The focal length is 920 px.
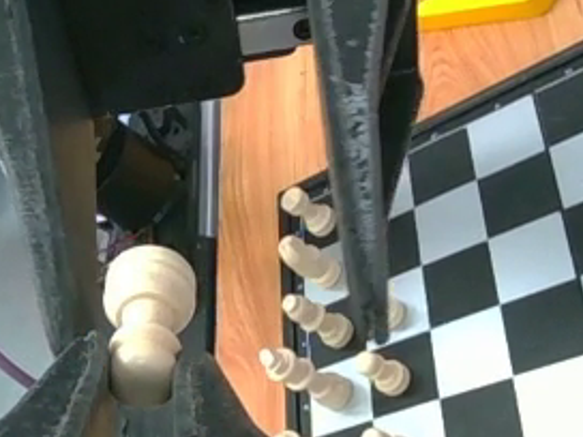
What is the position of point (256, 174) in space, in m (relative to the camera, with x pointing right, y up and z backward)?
(-0.025, 0.029, -0.611)

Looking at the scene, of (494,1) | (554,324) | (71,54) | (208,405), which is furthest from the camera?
(494,1)

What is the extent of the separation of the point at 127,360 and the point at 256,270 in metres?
0.43

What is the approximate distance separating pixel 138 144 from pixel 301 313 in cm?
20.6

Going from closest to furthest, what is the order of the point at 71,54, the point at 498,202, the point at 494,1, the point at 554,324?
the point at 71,54 → the point at 554,324 → the point at 498,202 → the point at 494,1

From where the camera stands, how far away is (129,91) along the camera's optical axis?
0.21 meters

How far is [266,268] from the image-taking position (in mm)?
563

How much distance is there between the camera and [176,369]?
5.43 inches

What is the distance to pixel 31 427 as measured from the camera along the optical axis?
3.93 inches

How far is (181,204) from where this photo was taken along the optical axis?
63.2 centimetres

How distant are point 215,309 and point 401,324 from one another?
15.8cm

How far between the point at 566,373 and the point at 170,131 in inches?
14.43

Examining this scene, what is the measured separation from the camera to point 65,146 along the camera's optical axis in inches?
6.73

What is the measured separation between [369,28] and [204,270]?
0.45 m

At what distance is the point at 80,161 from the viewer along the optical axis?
0.18 metres

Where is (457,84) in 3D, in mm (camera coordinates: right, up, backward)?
(91, 75, -535)

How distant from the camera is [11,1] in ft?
0.52

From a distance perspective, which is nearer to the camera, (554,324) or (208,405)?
(208,405)

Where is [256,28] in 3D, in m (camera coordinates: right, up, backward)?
(-0.009, 0.044, -0.216)

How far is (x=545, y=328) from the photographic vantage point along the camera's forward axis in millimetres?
408

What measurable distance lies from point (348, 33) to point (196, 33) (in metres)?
0.06

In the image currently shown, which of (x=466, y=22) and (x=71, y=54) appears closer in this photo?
(x=71, y=54)
